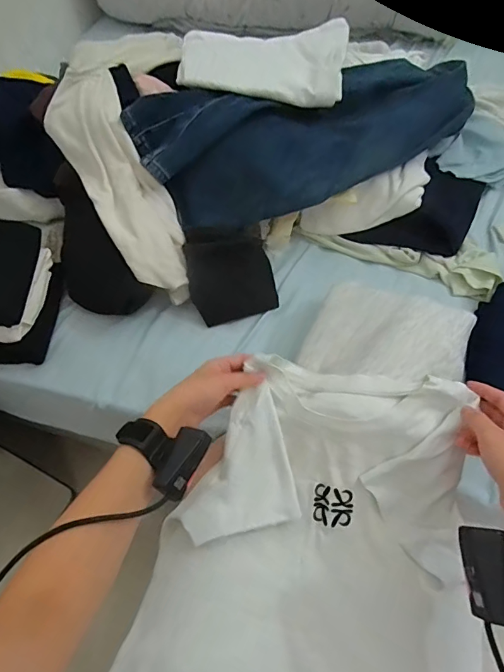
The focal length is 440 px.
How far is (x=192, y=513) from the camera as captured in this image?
0.49 m

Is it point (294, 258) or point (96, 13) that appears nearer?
point (294, 258)

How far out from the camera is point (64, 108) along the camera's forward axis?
67.9cm

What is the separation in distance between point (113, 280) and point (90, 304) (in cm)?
6.1

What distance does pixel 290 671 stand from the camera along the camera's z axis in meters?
0.44

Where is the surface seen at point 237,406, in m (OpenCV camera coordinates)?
(-0.017, 0.087, 0.537)

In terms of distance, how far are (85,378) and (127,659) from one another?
1.228 feet

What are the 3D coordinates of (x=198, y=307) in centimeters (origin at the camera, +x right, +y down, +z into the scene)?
(-8.5, -4.6, 69.5)

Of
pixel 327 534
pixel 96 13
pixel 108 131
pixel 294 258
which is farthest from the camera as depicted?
pixel 96 13

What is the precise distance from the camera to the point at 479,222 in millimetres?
772

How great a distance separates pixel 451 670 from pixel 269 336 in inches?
17.38

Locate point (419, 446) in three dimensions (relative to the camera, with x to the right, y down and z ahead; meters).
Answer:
(0.184, 0.121, 0.479)

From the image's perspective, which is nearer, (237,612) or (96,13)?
(237,612)

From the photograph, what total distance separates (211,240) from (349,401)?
34.0 centimetres

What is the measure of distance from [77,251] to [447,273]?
0.60 metres

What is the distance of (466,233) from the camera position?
746mm

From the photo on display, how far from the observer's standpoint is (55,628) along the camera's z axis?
312 millimetres

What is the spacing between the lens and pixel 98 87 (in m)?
0.68

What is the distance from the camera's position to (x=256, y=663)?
0.45 metres

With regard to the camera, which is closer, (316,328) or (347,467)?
(347,467)

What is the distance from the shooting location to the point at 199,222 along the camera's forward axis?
678 millimetres

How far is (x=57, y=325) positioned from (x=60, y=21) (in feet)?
3.29

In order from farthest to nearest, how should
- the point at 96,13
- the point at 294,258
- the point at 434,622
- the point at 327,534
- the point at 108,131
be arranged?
the point at 96,13 > the point at 294,258 > the point at 108,131 > the point at 327,534 > the point at 434,622
